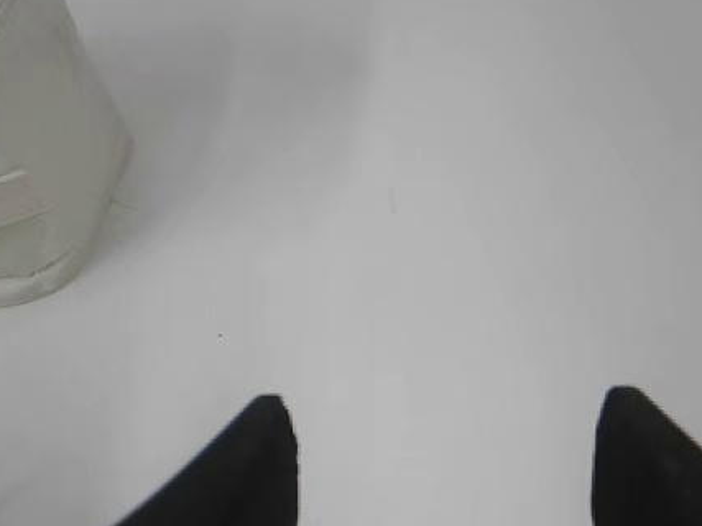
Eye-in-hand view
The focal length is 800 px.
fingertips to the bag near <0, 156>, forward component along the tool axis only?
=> About 25.5 centimetres
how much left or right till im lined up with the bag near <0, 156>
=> Left 19.2 centimetres
